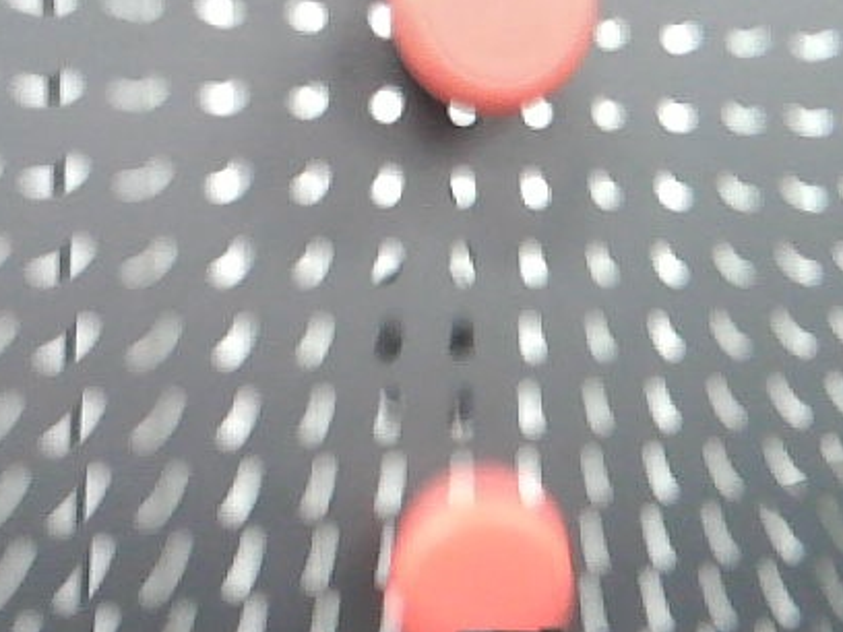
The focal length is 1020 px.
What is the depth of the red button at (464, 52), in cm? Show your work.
True size ≈ 3.3 cm
Endpoints: (399, 52), (585, 52)
Size in pixels = 585 − 399 = 186 px
Distance = focal length × true size ÷ size in pixels = 1020 × 3.3 ÷ 186 = 18.1 cm
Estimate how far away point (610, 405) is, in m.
0.229
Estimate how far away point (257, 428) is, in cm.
21.7
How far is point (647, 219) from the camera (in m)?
0.221
